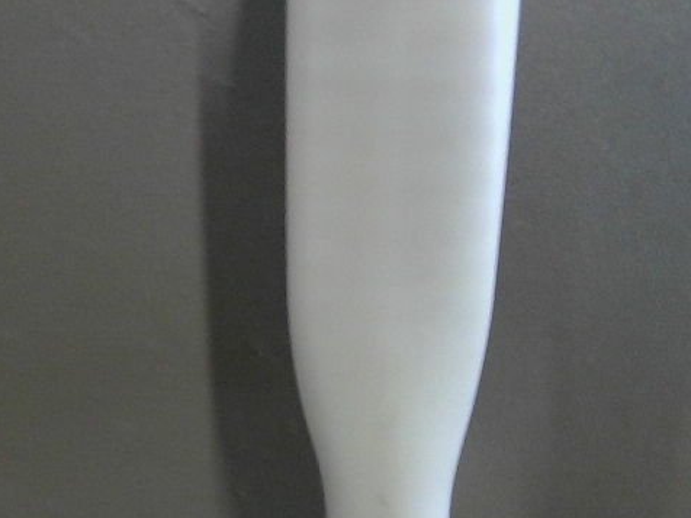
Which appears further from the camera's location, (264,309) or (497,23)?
(264,309)

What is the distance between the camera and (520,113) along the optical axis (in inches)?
7.37

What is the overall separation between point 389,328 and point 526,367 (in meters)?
0.07

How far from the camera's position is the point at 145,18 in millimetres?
178

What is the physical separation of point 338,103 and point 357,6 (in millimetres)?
21

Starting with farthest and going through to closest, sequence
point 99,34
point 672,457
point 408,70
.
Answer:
point 672,457, point 99,34, point 408,70

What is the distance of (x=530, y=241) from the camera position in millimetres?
190

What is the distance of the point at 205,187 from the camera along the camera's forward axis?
182 millimetres

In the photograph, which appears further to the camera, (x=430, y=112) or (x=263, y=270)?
(x=263, y=270)

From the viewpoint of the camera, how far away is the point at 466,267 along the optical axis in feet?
0.48

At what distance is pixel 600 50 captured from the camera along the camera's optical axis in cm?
18.8

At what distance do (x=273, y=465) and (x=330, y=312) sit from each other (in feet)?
0.22

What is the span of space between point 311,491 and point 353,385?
61 millimetres

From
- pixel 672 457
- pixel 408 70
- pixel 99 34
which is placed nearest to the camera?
pixel 408 70

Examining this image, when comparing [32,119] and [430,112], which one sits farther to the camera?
[32,119]

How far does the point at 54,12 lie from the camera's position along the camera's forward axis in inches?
6.92

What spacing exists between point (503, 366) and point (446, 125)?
0.08 meters

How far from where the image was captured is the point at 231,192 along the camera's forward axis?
0.599ft

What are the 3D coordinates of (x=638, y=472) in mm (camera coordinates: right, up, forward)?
(85, -62, 197)

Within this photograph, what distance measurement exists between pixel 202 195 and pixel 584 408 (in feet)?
0.41

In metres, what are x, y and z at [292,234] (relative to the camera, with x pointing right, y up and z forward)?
(-0.012, 0.006, 0.152)

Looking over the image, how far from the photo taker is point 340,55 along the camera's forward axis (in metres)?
0.15

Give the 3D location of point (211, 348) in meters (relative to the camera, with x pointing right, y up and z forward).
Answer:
(-0.037, -0.025, 0.185)
